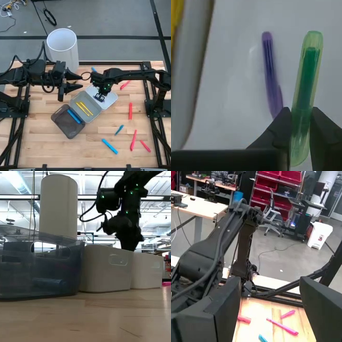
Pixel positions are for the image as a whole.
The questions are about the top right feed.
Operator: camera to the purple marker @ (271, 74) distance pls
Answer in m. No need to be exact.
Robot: About 0.18 metres
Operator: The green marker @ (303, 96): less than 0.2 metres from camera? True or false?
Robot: True
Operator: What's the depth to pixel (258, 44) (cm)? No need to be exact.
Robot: About 17 centimetres
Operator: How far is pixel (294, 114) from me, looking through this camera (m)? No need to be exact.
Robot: About 0.10 metres
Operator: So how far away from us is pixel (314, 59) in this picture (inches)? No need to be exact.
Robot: About 3 inches
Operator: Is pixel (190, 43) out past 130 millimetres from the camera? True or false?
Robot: True
